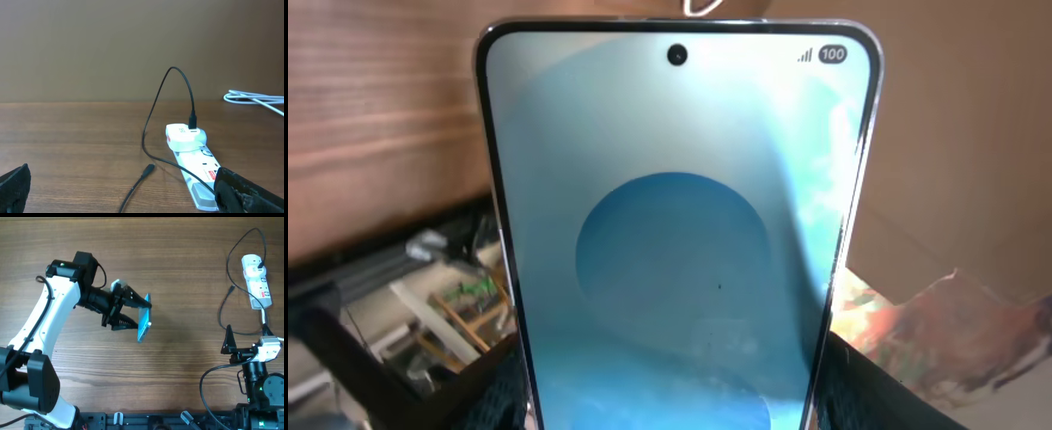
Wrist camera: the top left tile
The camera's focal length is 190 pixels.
> how far left-right is the socket at column 199, row 174 relative to the hand
Give it in m. No need to be exact. Digits only. Positive means right.
+0.12
> Depth estimate for the socket at column 199, row 174, please. Give it in m. No need to be exact. Digits only.
0.30
